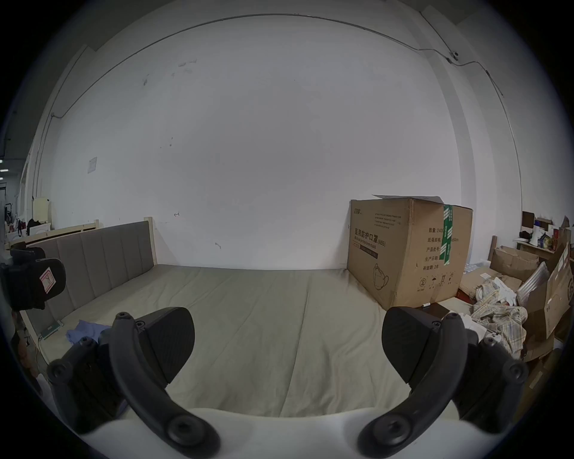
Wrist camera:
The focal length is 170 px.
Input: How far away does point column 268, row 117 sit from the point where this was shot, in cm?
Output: Around 101.6 cm.
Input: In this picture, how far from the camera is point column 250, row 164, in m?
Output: Roughly 1.067 m from the viewpoint.
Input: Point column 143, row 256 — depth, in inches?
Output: About 37.1 in.
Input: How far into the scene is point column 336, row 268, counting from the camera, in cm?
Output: Its depth is about 119.0 cm.
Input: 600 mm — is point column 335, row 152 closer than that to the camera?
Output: no
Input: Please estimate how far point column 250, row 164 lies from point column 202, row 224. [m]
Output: ~0.536 m
